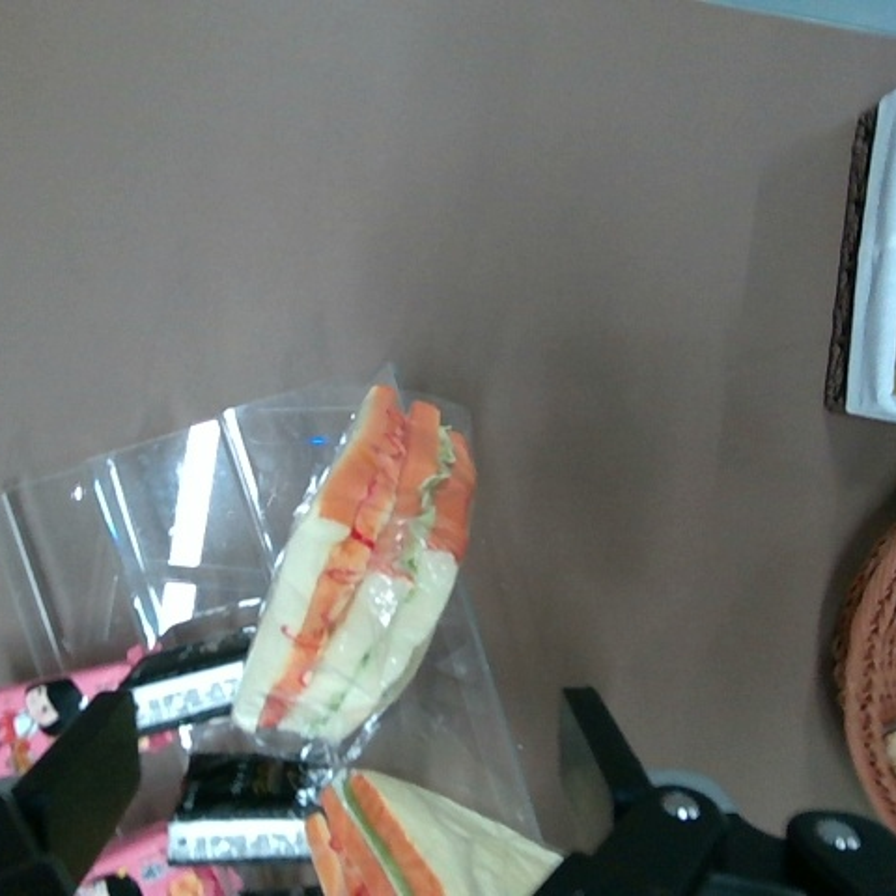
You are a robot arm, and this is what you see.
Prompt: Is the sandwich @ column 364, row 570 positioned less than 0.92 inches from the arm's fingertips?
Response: No

